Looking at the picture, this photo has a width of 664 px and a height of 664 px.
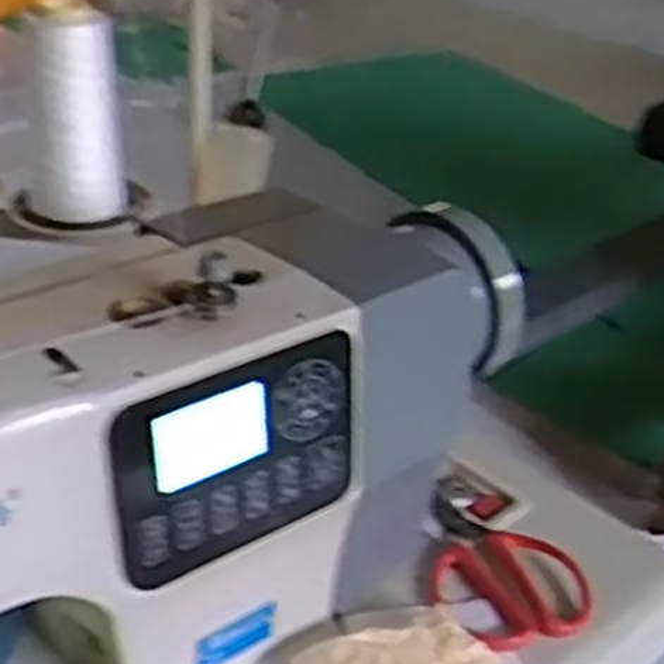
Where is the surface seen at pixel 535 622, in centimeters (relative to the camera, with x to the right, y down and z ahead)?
(12.9, 18.4, 70.1)

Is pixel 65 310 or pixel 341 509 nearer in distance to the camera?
pixel 65 310

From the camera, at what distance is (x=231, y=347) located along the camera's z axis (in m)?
0.555

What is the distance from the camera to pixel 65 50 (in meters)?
0.884

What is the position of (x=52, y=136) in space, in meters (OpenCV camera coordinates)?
(-0.226, -0.158, 0.921)

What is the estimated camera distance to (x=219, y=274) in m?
0.555

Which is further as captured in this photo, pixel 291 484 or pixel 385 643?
pixel 385 643

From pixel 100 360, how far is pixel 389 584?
1.052 feet

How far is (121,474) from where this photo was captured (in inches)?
20.61

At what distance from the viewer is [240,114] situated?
0.937 m

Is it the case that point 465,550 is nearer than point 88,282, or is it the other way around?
point 88,282

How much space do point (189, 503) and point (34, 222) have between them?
0.491m

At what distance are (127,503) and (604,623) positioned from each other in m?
0.348

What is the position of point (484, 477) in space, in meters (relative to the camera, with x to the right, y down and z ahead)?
(0.114, 0.108, 0.832)

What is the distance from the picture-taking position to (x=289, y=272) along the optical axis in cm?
61.6

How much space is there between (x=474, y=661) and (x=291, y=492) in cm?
16.8

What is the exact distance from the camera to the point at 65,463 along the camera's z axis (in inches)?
19.66

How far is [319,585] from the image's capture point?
68.8cm

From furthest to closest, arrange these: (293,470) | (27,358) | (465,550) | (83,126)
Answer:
1. (83,126)
2. (465,550)
3. (293,470)
4. (27,358)

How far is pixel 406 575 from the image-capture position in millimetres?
765

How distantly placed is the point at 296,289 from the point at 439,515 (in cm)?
27.6

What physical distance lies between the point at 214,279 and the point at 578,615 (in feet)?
1.118

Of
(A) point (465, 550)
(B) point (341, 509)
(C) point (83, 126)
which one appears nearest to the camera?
(B) point (341, 509)
